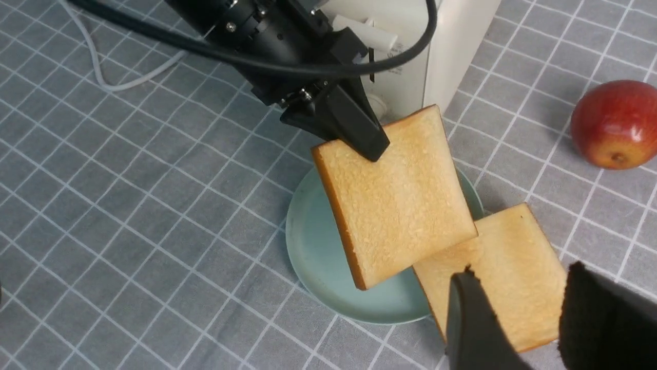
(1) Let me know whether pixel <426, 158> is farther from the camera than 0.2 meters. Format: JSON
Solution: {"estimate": true}
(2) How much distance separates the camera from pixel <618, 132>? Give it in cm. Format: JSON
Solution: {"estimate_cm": 40.5}
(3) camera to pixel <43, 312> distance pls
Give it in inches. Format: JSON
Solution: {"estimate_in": 18.5}
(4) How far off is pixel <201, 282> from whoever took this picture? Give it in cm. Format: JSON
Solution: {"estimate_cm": 46.0}
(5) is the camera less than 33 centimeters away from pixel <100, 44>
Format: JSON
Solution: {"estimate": false}
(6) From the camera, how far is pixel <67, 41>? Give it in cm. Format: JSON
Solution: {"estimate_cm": 64.4}
